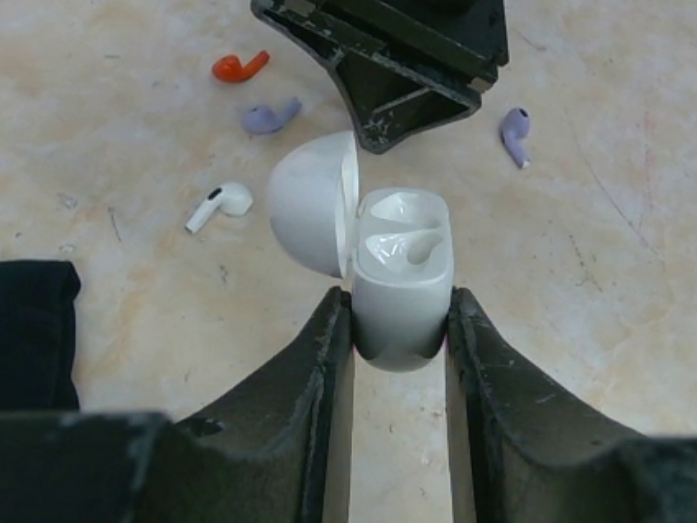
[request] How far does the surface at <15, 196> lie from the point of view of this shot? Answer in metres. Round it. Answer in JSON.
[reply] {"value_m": 0.30}
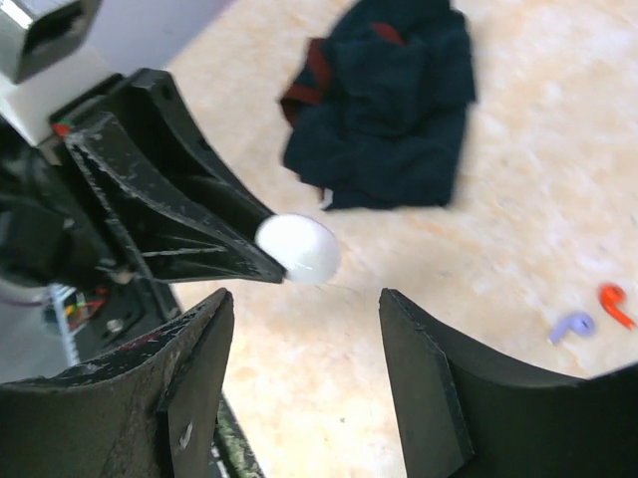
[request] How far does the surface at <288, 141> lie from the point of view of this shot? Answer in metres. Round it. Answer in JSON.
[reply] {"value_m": 0.39}
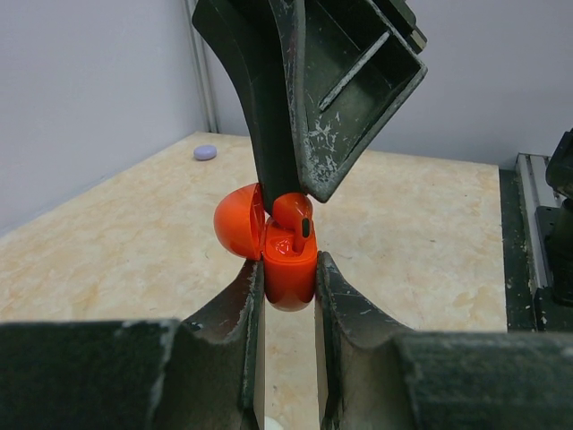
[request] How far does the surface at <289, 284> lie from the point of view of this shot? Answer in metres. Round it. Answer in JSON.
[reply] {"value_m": 0.12}
